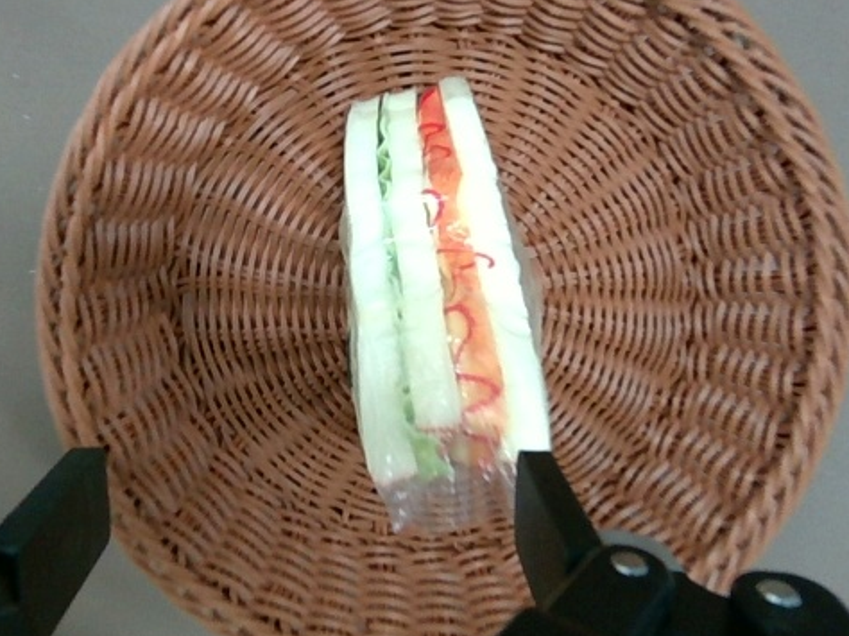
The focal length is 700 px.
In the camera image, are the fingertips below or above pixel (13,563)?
above

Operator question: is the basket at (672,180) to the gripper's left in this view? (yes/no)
no

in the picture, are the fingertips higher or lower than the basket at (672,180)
lower

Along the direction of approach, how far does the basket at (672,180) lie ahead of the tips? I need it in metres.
0.136

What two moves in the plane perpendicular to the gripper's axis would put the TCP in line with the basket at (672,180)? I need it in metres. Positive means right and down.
[0.140, -0.055]

